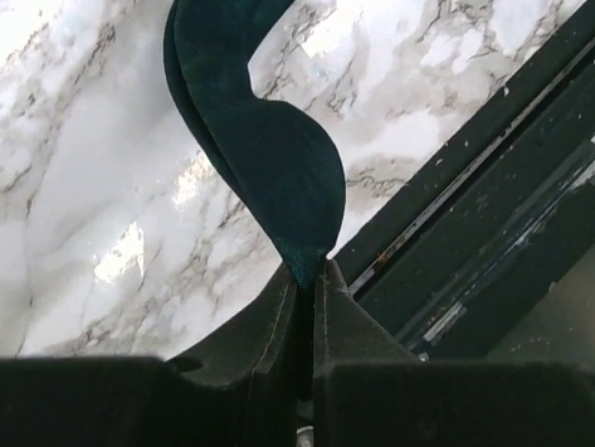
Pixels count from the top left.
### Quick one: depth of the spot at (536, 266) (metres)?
0.356

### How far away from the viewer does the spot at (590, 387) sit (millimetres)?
32

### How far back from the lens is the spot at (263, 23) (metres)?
0.238

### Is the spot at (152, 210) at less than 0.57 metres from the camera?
Yes

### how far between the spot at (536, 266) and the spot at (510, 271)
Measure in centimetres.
2.4

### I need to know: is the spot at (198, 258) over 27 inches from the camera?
No

